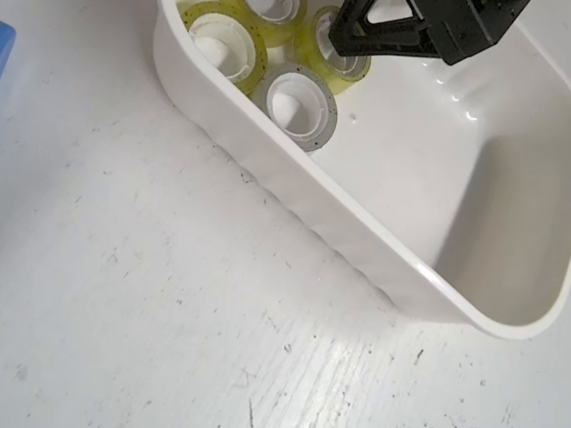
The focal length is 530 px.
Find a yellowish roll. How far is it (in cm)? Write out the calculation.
Location: (341, 71)
Edge pixels: (306, 16), (350, 85)
Apparent size = sqrt((350 - 306)^2 + (85 - 16)^2) = 82 px
Actual size ≈ 4.4 cm
Distance from the camera = focal length * actual size / apparent size = 530 * 4.4 / 82 = 28.4 cm
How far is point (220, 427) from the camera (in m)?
0.23
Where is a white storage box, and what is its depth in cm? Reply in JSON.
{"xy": [445, 191], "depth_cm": 33.1}
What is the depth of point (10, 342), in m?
0.20
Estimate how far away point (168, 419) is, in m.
0.22
